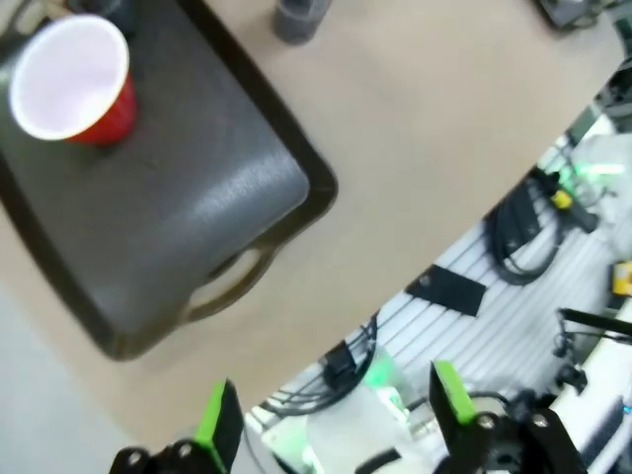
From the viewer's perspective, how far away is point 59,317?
0.967ft

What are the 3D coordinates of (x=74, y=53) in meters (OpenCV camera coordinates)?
(-0.201, -0.157, 0.220)

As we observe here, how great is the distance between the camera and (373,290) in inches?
14.84

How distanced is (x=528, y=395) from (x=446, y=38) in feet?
2.259

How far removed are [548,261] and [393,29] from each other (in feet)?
1.800

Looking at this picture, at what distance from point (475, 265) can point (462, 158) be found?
0.254 m

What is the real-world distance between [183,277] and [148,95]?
0.602 feet

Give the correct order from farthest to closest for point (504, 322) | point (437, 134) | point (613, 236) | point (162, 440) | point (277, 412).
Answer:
point (613, 236) > point (504, 322) > point (277, 412) > point (437, 134) > point (162, 440)

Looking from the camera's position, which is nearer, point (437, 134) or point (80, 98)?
point (80, 98)

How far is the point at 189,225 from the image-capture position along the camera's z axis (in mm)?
325

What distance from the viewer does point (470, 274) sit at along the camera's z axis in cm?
58.2

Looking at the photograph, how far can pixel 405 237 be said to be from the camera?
15.11 inches

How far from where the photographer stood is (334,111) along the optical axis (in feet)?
1.169

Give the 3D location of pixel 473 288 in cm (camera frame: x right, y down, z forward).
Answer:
(27.0, 7.9, 57.0)

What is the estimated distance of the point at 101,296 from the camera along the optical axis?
30.5 centimetres

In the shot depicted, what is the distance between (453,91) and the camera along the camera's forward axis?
1.288ft

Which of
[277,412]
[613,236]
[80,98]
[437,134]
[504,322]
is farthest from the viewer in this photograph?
[613,236]

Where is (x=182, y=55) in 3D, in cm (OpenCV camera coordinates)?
(-13.5, -18.8, 31.1)

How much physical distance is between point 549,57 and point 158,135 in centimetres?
58.6

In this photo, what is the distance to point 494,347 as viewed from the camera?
0.603m

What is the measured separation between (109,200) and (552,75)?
25.18 inches

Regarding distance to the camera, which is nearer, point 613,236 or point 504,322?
point 504,322
